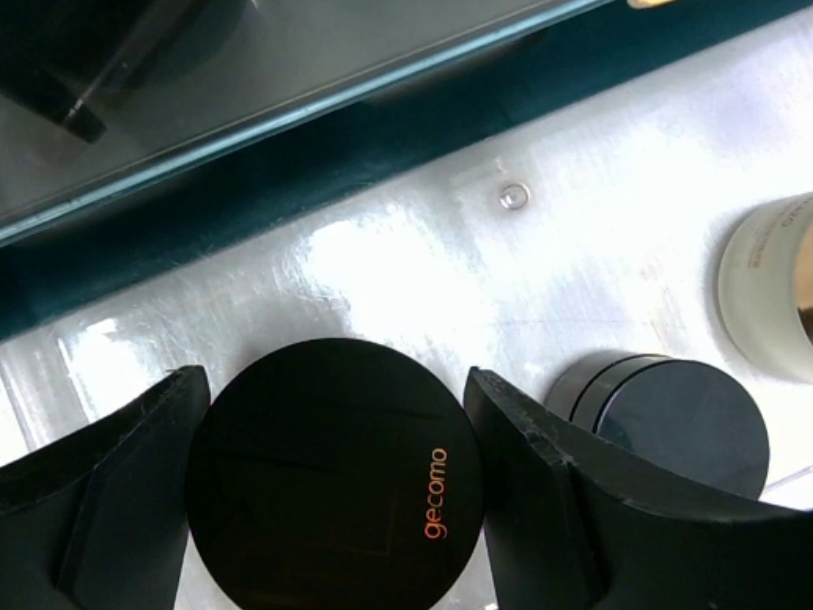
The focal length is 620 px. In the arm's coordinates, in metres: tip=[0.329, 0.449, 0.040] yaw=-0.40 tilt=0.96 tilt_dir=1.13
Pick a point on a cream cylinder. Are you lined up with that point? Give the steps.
Cream cylinder: at (772, 305)
Where the gripper would land if lowered straight down: (334, 381)
Offset right in the image ~ 0.115 m
Offset up in the image ~ 0.018 m
Image right, in the arm's axes = (cos(yaw), sin(yaw)) = (cos(-0.40), sin(-0.40)) = (0.921, -0.389)
Image up, in the arm's axes = (-sin(yaw), cos(yaw)) = (0.389, 0.921)
Move = offset right * image right + offset up * image up = 0.115 * (0.921, -0.389) + 0.018 * (0.389, 0.921) = (0.113, -0.028) m
Goal = tip + move = (0.329, 0.449) + (0.113, -0.028) = (0.442, 0.421) m
Length of the move = sqrt(0.113**2 + (-0.028)**2) = 0.116 m
Lined up (within 0.02 m)? 0.116 >= 0.02, so no
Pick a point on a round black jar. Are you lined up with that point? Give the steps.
Round black jar: at (337, 494)
Where the gripper would land if lowered straight down: (334, 381)
Offset right in the image ~ -0.001 m
Offset up in the image ~ -0.018 m
Image right, in the arm's axes = (cos(yaw), sin(yaw)) = (cos(-0.40), sin(-0.40)) = (0.921, -0.389)
Image up, in the arm's axes = (-sin(yaw), cos(yaw)) = (0.389, 0.921)
Move = offset right * image right + offset up * image up = -0.001 * (0.921, -0.389) + (-0.018) * (0.389, 0.921) = (-0.008, -0.016) m
Goal = tip + move = (0.329, 0.449) + (-0.008, -0.016) = (0.321, 0.433) m
Length of the move = sqrt((-0.008)**2 + (-0.016)**2) = 0.018 m
Lined up (within 0.02 m)? 0.018 < 0.02, so yes
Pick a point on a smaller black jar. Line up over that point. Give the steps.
Smaller black jar: at (662, 423)
Where the gripper would land if lowered straight down: (334, 381)
Offset right in the image ~ 0.080 m
Offset up in the image ~ -0.011 m
Image right, in the arm's axes = (cos(yaw), sin(yaw)) = (cos(-0.40), sin(-0.40)) = (0.921, -0.389)
Image up, in the arm's axes = (-sin(yaw), cos(yaw)) = (0.389, 0.921)
Move = offset right * image right + offset up * image up = 0.080 * (0.921, -0.389) + (-0.011) * (0.389, 0.921) = (0.069, -0.041) m
Goal = tip + move = (0.329, 0.449) + (0.069, -0.041) = (0.398, 0.408) m
Length of the move = sqrt(0.069**2 + (-0.041)**2) = 0.080 m
Lined up before moving (within 0.02 m)? 0.080 >= 0.02, so no
